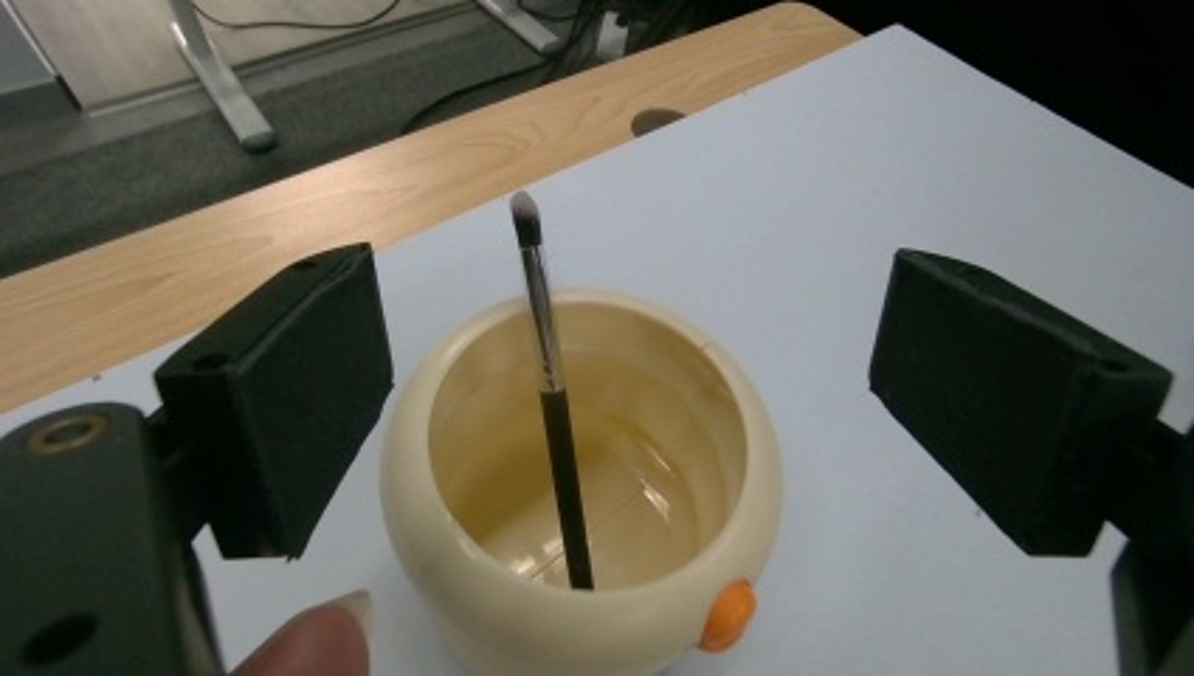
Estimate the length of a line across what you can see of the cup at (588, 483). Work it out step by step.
Real span ≈ 9.6 cm
Opposite edges: (381, 483), (778, 483)
Span in the image = 778 - 381 = 397 px
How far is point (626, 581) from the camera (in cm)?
22.0
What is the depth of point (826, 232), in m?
0.347
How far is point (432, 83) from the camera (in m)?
1.520
